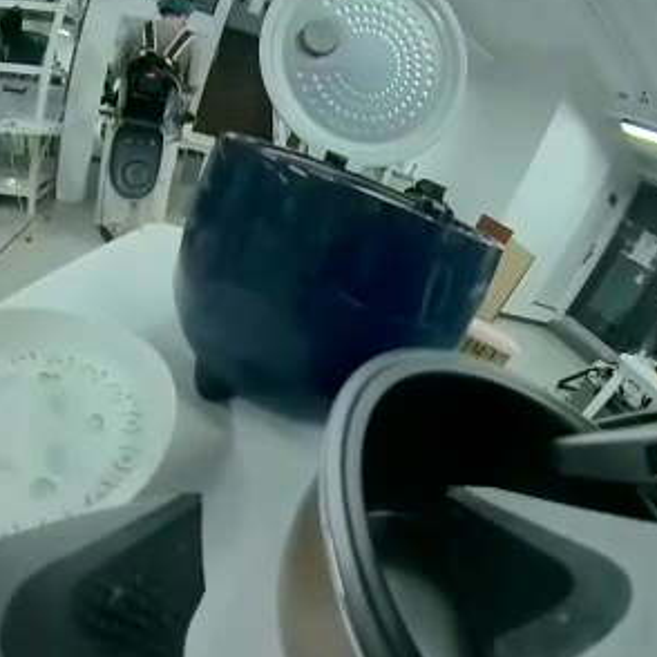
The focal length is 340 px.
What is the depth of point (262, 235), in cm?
20.0
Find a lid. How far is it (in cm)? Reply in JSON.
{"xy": [363, 43], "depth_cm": 33.7}
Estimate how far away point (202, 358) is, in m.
0.263
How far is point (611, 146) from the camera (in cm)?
274.2
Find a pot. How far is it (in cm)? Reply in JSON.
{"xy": [311, 271], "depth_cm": 19.8}
